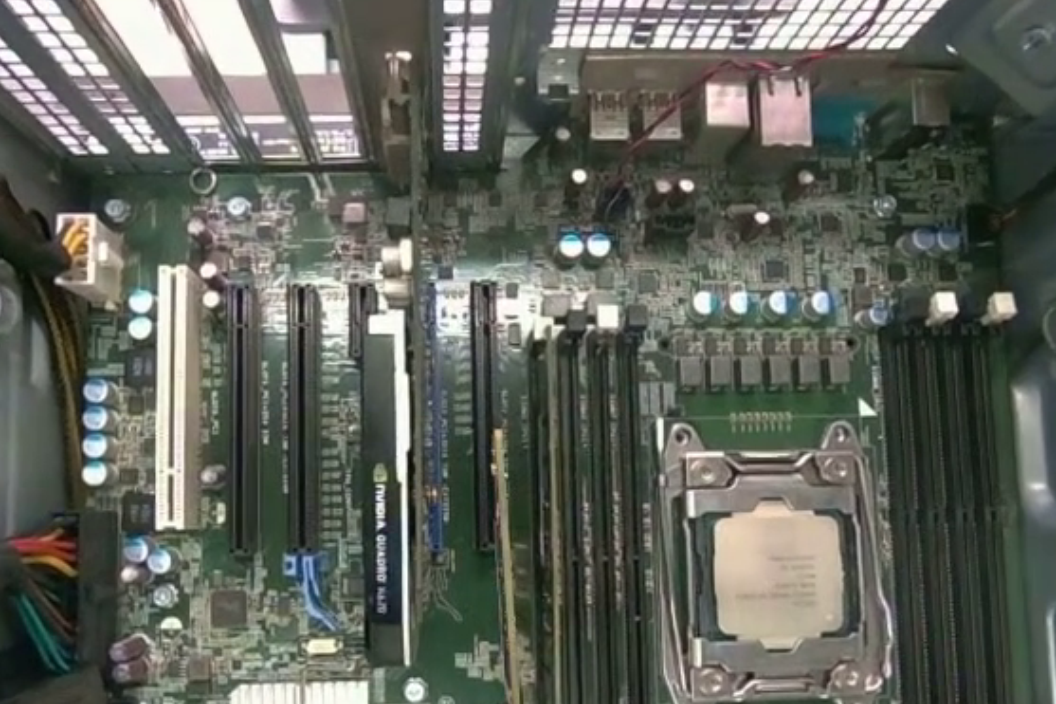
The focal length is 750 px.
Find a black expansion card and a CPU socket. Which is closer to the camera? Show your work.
Black expansion card: pixel (385, 498), depth ≈ 18.5 cm
CPU socket: pixel (774, 572), depth ≈ 24.9 cm
Depths: 18.5 < 24.9
Closer to the camera: black expansion card
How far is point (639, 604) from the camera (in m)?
0.252
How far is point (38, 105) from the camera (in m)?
0.215
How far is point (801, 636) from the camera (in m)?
0.248
